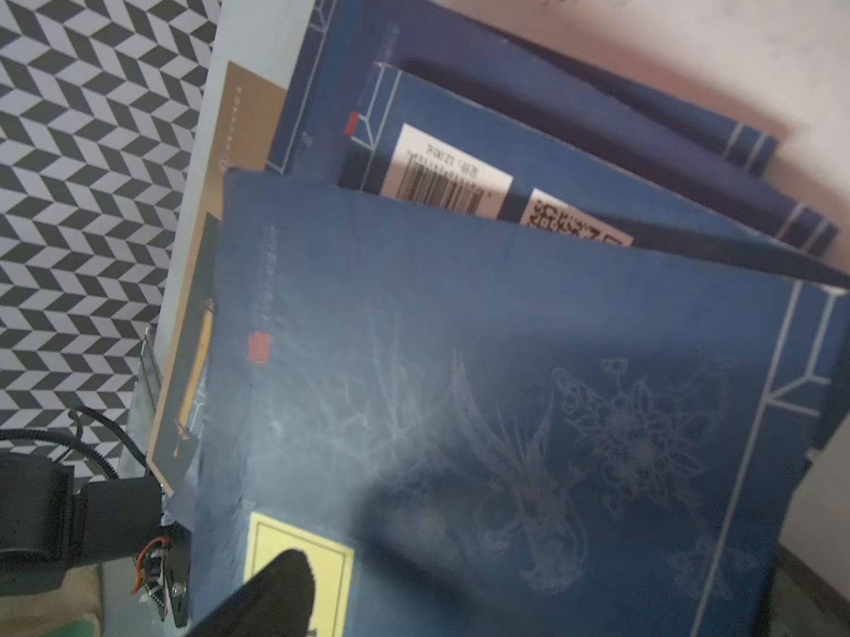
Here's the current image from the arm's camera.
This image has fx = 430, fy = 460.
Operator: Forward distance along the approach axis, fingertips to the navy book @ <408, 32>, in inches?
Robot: The navy book @ <408, 32> lies ahead of the gripper tips, along the gripper axis, by 3 inches.
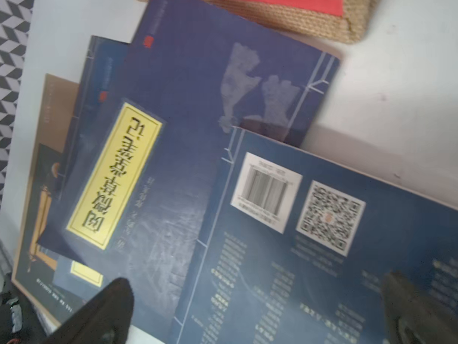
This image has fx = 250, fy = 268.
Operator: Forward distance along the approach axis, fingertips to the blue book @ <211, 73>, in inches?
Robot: The blue book @ <211, 73> lies ahead of the gripper tips, along the gripper axis, by 4 inches.
